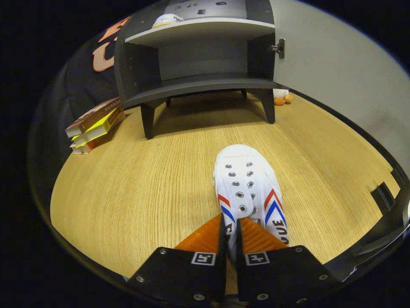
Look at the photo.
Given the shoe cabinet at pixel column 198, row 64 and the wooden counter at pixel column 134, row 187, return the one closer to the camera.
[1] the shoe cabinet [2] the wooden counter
[2]
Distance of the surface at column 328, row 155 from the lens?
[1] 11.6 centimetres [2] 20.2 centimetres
[2]
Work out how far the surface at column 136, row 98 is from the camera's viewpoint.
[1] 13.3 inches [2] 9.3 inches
[2]
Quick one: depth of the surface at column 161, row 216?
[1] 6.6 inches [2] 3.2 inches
[1]
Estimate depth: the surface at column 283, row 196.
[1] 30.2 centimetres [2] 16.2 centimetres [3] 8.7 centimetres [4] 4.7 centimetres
[2]
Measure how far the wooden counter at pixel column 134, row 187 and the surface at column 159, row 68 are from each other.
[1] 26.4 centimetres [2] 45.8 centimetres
[2]
